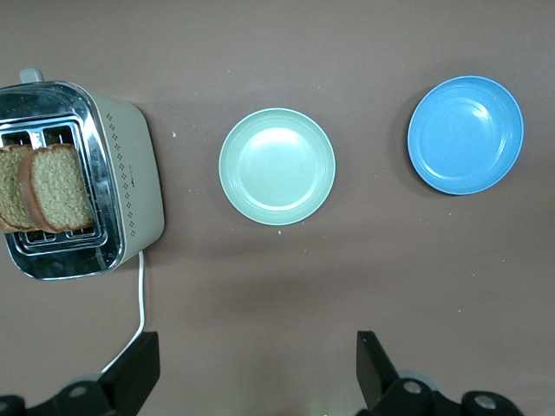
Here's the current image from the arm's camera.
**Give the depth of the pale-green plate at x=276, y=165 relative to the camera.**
About 591 mm

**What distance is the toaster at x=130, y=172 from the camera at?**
About 475 mm

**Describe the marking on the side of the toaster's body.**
The side has a pattern of small dark marks arranged in lines near the metallic top.

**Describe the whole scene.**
A toaster with two slices of bread in its slots sits on the left of a plain grey-brown surface, with a white cord trailing from it. To its right are a pale green plate and a blue plate, both empty. Two black gripper fingers reach in from the bottom edge.

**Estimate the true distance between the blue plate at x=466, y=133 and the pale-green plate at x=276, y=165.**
About 336 mm

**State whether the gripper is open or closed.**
Open

